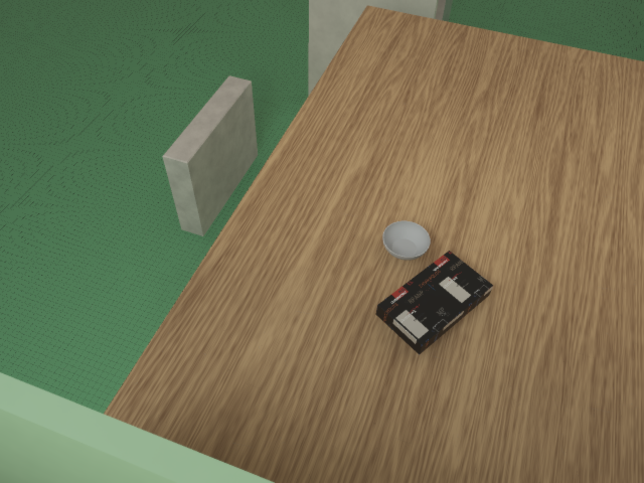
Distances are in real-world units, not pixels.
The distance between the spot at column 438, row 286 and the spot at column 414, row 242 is 13 cm.
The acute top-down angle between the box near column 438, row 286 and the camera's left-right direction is 41 deg.
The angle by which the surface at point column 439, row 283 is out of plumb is 90 deg.
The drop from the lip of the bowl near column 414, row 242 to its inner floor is 3 cm.
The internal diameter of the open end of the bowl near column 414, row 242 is 9 cm.
